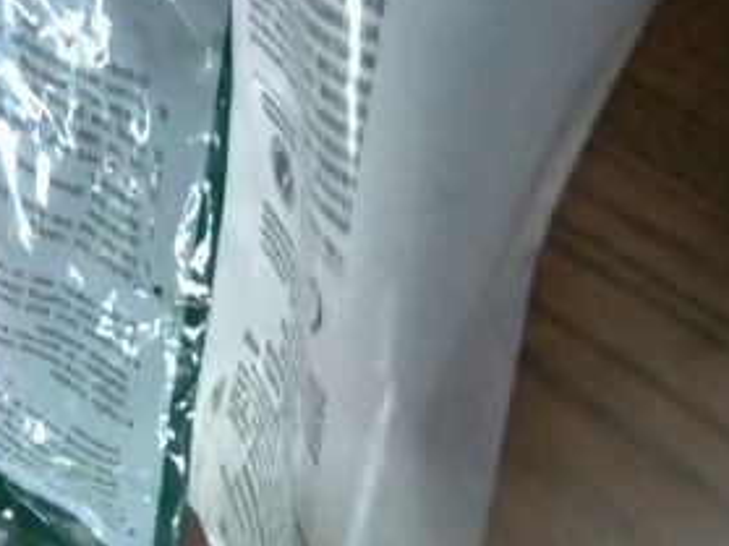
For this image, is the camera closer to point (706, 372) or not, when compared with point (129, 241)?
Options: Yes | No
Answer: Yes
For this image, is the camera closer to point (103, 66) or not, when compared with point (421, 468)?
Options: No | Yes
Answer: No
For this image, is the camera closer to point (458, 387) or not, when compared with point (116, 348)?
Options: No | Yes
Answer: Yes
